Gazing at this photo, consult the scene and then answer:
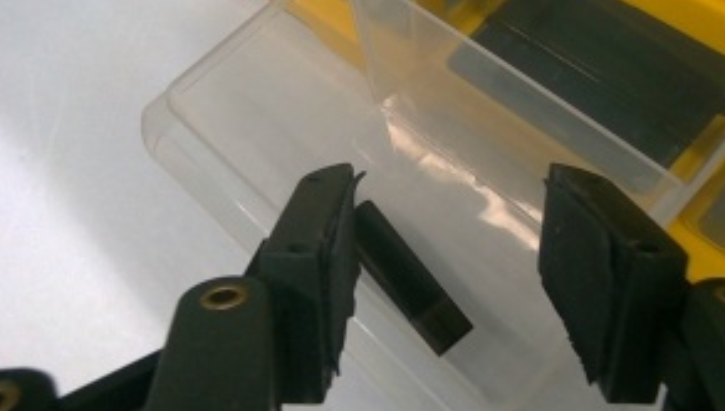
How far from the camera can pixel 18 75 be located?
29.4 cm

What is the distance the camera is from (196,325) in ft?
0.220

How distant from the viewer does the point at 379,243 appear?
0.212m

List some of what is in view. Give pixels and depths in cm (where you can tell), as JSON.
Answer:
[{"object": "clear plastic drawer", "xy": [293, 147]}, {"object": "small flat black block", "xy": [416, 281], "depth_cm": 20.5}]

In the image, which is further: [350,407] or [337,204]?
[350,407]

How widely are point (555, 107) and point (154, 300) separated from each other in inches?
7.10

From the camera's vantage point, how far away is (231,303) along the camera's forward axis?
0.235ft

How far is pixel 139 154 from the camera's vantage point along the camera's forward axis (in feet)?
0.866

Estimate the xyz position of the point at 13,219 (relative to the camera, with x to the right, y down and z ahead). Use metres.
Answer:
(-0.158, 0.006, 0.257)

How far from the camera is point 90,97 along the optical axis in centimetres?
28.2

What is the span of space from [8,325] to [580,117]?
23.8cm

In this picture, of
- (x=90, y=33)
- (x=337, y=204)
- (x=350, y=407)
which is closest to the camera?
(x=337, y=204)

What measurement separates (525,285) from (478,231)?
3.0 centimetres

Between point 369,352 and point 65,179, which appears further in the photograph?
point 65,179

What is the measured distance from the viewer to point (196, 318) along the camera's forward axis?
2.69 inches

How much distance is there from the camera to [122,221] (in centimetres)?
25.0

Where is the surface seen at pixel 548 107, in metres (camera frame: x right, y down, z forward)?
(0.047, -0.025, 0.133)
